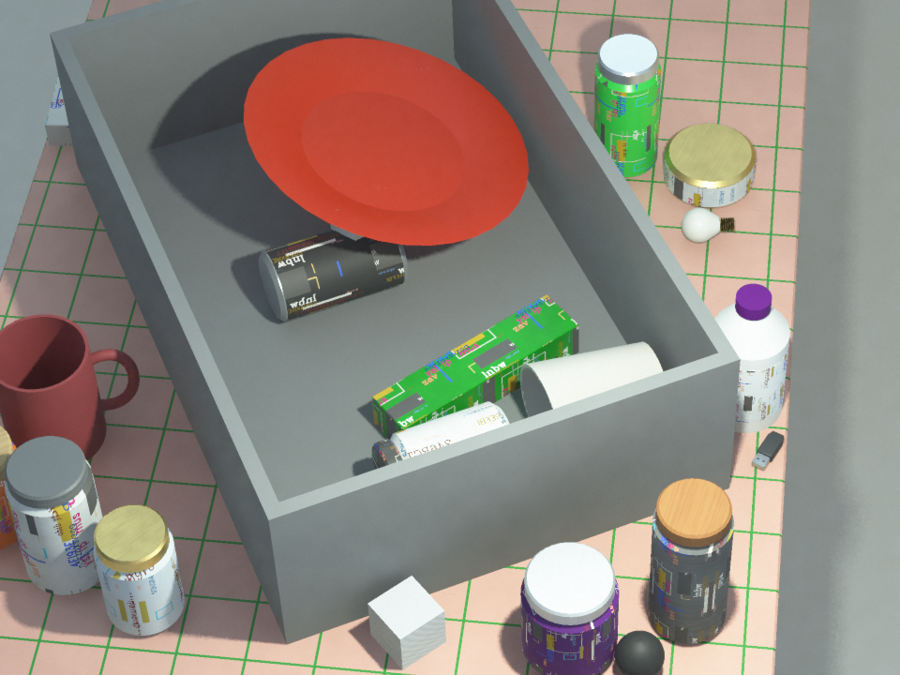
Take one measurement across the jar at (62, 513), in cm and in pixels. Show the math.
Physical span ≈ 6.9 cm
Edges: (15, 526), (98, 504)
Span in the image = √((98 − 15)² + (526 − 504)²) = 86 px
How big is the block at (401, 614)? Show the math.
Physical span ≈ 6.0 cm
Edges: (387, 591), (427, 653)
Span in the image = √((427 − 387)² + (653 − 591)²) = 74 px
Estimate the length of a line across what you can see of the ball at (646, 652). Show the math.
Physical span ≈ 3.9 cm
Edges: (615, 652), (664, 652)
Span in the image = 664 − 615 = 49 px
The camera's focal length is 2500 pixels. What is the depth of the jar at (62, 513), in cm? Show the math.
Distance from the camera = focal length × physical span ÷ span in the image = 2500 × 6.9 ÷ 86 = 200.6 cm
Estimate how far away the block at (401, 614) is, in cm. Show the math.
Distance from the camera = focal length × physical span ÷ span in the image = 2500 × 6.0 ÷ 74 = 202.7 cm
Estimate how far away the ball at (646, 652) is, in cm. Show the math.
Distance from the camera = focal length × physical span ÷ span in the image = 2500 × 3.9 ÷ 49 = 199.0 cm
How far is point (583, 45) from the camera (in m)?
2.490
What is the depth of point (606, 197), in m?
2.153
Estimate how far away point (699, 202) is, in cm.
233.0
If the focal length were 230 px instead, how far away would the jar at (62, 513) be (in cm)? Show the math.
Distance from the camera = focal length × physical span ÷ span in the image = 230 × 6.9 ÷ 86 = 18.5 cm
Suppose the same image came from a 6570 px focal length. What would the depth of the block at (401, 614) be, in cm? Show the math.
Distance from the camera = focal length × physical span ÷ span in the image = 6570 × 6.0 ÷ 74 = 532.7 cm
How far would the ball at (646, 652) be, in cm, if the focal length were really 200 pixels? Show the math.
Distance from the camera = focal length × physical span ÷ span in the image = 200 × 3.9 ÷ 49 = 15.9 cm
